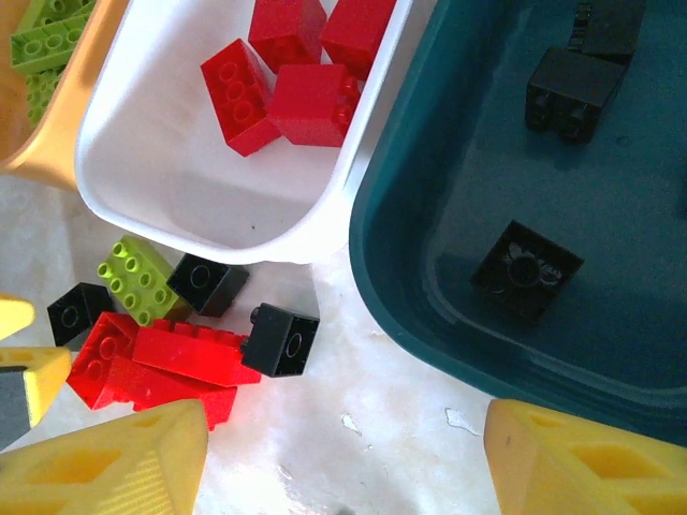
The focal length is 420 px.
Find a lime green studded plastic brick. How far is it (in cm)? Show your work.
Location: (134, 273)
Edge pixels: (122, 305), (168, 265)
Span in pixels = √((168 - 122)² + (305 - 265)²) = 61 px
Actual span ≈ 3.5 cm
Depth = focal length × actual span / span in pixels = 420 × 3.5 / 61 = 24.1 cm
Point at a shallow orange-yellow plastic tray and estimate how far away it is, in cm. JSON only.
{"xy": [39, 155], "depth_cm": 24.7}
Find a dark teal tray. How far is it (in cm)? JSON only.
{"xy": [458, 168], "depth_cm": 21.0}
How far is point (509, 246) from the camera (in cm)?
17.7
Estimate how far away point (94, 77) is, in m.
0.254
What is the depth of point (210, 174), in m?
0.268
